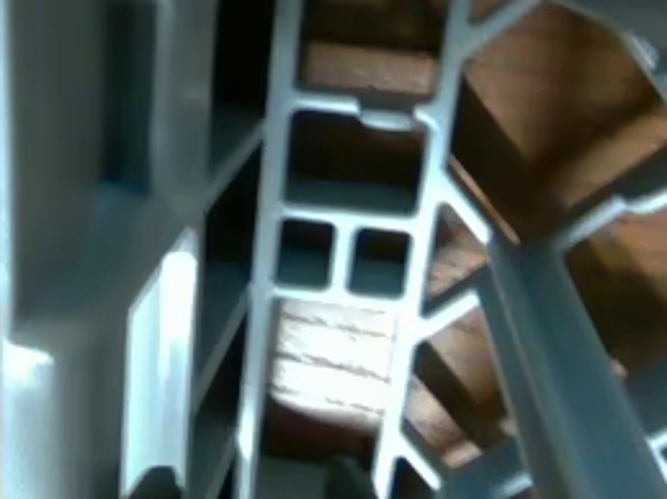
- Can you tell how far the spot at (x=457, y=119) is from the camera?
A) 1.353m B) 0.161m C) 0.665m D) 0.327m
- B
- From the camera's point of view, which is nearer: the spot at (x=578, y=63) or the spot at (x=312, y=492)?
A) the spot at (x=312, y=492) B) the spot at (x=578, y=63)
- B
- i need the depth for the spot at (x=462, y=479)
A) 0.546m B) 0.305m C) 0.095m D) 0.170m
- D
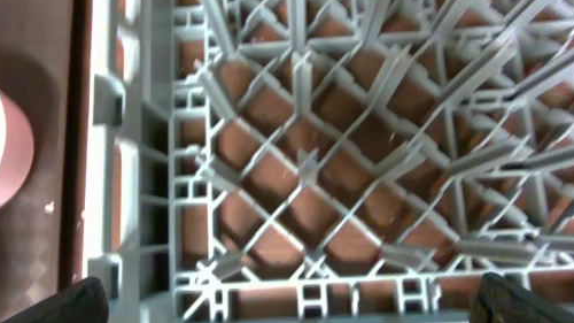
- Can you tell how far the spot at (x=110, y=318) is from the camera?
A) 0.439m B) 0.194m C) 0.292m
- B
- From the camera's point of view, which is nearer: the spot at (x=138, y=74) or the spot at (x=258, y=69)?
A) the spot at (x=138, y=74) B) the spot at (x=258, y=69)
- A
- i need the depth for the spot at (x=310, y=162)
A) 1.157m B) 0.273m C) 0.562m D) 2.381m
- B
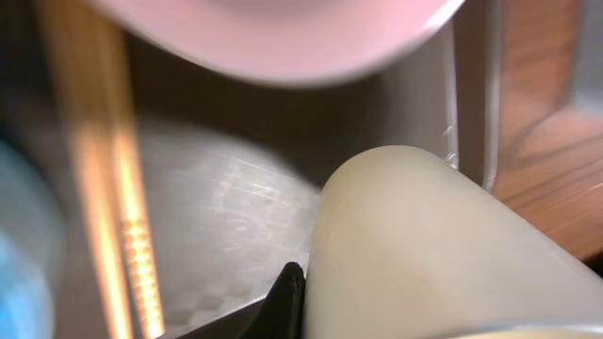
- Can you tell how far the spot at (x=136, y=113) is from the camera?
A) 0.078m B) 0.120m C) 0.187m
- B
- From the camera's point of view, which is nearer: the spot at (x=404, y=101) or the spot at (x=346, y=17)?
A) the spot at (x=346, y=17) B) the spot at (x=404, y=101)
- A
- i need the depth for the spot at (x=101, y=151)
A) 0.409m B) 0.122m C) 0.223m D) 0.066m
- B
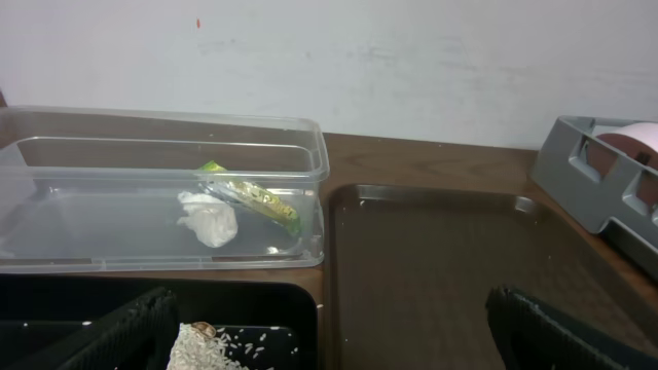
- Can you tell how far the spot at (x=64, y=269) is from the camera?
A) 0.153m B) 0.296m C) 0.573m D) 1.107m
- B
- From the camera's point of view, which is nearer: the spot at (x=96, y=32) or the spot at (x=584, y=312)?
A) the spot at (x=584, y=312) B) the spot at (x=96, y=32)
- A
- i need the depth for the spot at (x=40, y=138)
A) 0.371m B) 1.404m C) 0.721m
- A
